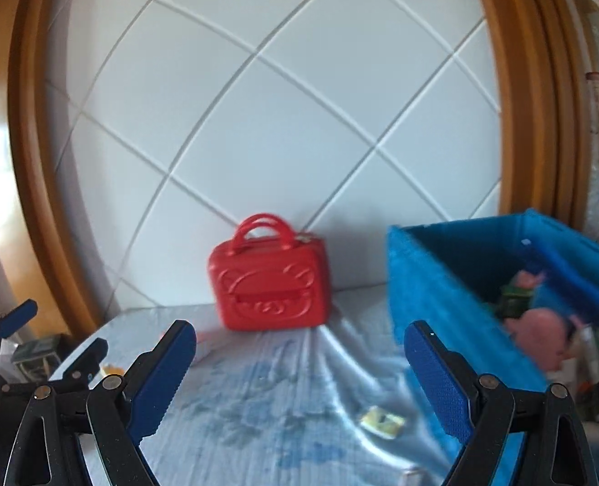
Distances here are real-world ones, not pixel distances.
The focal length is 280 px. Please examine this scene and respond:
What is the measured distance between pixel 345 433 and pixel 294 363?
0.224 metres

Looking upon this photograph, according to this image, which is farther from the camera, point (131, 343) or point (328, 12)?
point (131, 343)

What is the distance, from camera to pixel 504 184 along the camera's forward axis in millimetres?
706

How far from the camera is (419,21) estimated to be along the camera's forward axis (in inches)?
23.10

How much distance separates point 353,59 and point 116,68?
2.313ft

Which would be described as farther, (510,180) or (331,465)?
(510,180)

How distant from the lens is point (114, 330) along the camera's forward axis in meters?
0.757

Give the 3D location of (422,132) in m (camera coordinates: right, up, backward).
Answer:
(0.359, 0.325, -0.721)

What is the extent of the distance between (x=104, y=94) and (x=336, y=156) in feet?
2.438

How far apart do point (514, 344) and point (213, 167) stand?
2.498ft

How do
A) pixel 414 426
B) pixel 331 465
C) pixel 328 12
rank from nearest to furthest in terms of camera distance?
pixel 331 465 < pixel 414 426 < pixel 328 12

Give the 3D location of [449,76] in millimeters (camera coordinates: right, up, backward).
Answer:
(457, 509, -653)

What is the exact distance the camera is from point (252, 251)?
654 mm

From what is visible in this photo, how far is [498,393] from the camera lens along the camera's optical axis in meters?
0.060

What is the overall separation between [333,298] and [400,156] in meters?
0.467

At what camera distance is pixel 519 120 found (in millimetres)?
595

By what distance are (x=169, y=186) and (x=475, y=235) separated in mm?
806

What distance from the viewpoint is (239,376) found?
1.916 ft

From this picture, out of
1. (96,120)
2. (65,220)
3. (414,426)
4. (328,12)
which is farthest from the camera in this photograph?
(65,220)

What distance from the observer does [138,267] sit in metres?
0.832

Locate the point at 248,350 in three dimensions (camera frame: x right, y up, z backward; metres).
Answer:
(-0.129, -0.272, -0.664)

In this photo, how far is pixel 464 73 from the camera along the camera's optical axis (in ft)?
2.126

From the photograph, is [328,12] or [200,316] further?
[200,316]
